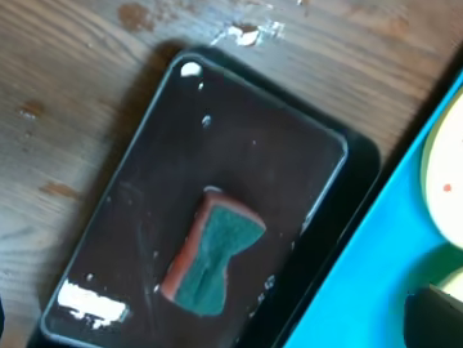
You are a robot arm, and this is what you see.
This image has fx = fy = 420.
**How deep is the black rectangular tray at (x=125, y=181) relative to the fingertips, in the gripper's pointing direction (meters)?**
Approximately 0.207 m

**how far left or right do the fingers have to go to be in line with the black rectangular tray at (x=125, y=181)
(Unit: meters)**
0.060 m left

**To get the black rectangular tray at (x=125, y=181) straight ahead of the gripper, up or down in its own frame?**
Down

